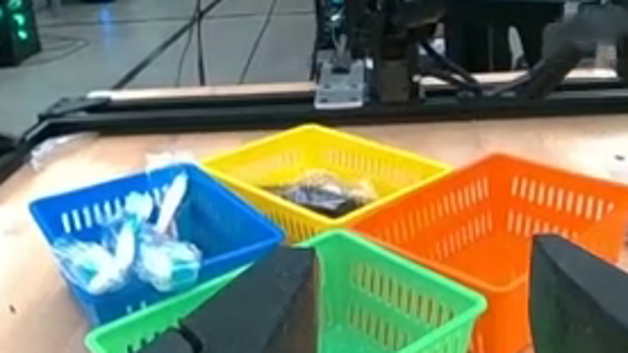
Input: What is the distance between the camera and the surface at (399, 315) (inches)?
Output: 15.2 inches.
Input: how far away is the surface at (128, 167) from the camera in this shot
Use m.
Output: 0.704 metres.
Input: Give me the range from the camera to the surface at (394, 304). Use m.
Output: 0.388 metres.
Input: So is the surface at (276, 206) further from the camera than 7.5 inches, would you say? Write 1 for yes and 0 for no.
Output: 1
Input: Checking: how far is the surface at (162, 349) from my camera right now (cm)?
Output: 7.2 centimetres.
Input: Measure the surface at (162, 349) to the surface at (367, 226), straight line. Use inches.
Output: 14.8 inches.
